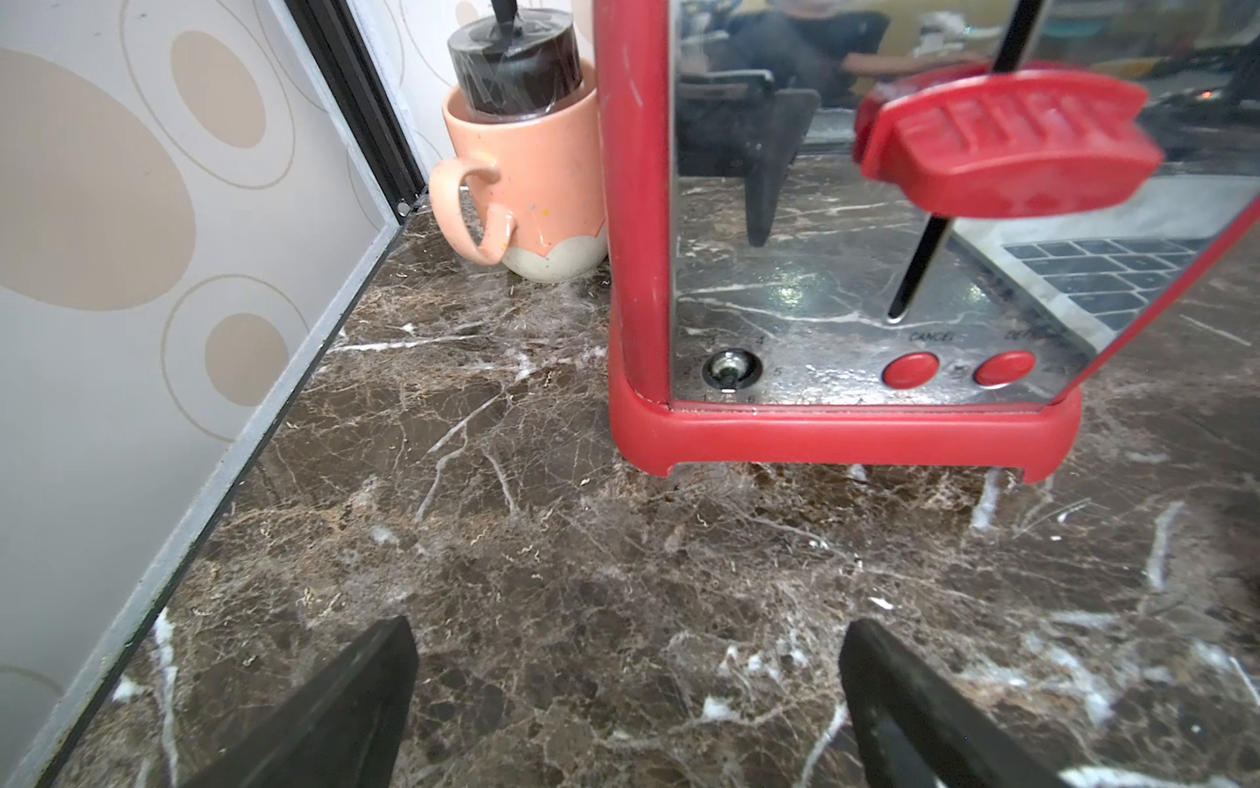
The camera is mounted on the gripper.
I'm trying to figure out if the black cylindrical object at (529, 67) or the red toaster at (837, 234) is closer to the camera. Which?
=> the red toaster
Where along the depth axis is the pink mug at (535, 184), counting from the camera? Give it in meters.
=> around 0.232 metres
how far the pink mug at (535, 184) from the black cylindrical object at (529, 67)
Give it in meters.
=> around 0.048 metres
